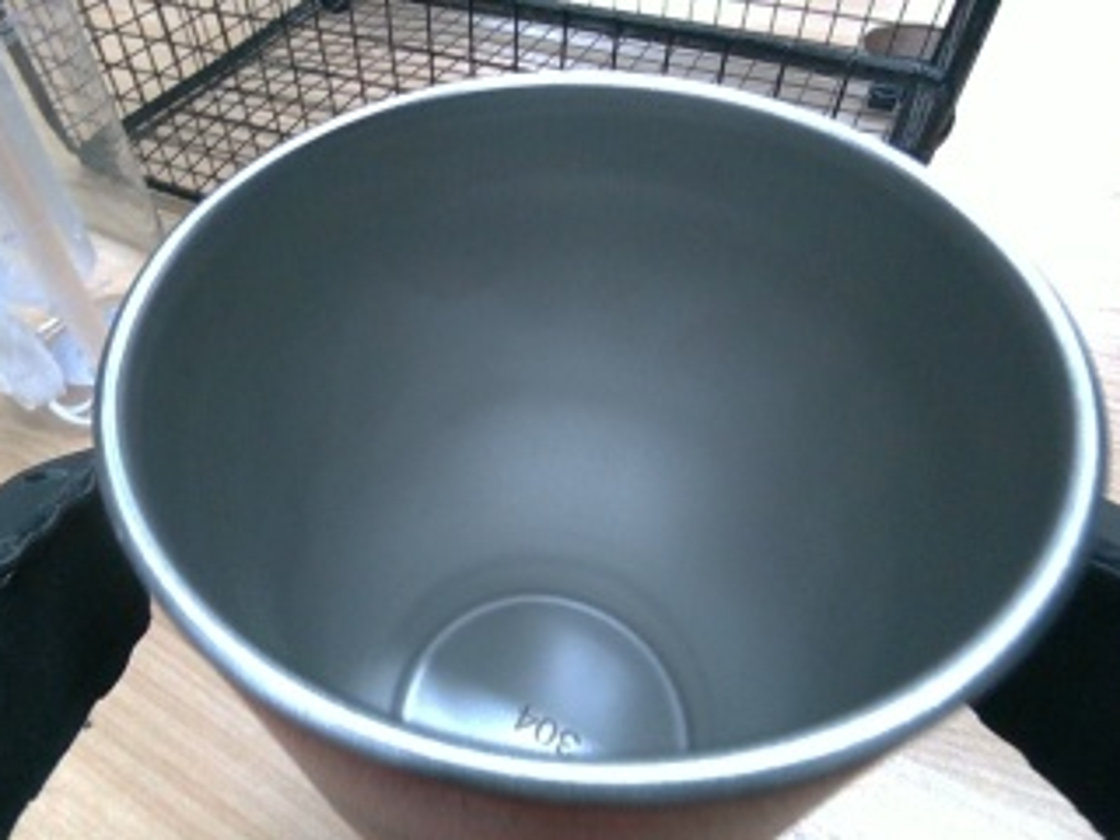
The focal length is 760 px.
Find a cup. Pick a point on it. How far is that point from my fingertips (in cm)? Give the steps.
Where the fingertips would meet: at (510, 464), depth ≈ 11.2 cm
Cup: at (586, 456), depth ≈ 11.7 cm
Forward = object depth − fingertip depth = 11.7 − 11.2 = 0.5 cm
Right of the fingertips ≈ 1.2 cm
Down from the fingertips ≈ -0.1 cm
Straight-line distance = √(forward² + right² + down²) = √(0.5² + 1.2² + (-0.1)²) = 1.3 cm
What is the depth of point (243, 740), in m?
0.175
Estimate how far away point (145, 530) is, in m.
0.052
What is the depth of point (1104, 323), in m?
0.241
